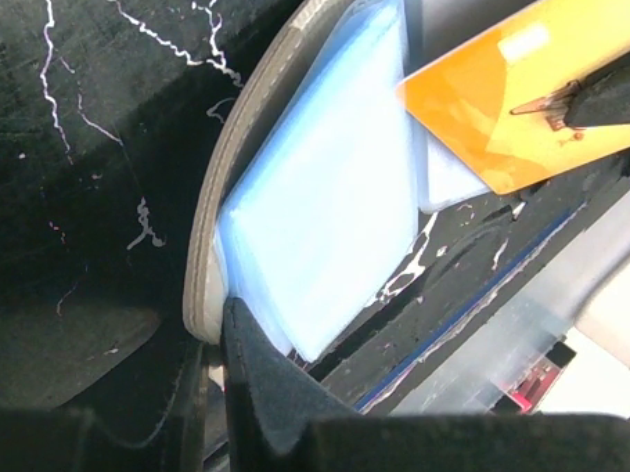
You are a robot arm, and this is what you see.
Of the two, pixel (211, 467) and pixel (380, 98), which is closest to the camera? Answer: pixel (380, 98)
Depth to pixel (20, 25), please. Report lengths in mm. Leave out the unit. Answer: 77
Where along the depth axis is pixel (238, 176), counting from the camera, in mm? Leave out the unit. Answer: 117
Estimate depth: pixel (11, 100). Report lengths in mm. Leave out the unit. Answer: 82
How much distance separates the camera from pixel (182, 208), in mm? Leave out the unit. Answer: 125
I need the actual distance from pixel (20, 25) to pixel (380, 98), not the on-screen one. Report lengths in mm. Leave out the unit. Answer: 80
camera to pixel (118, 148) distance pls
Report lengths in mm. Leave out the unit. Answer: 102
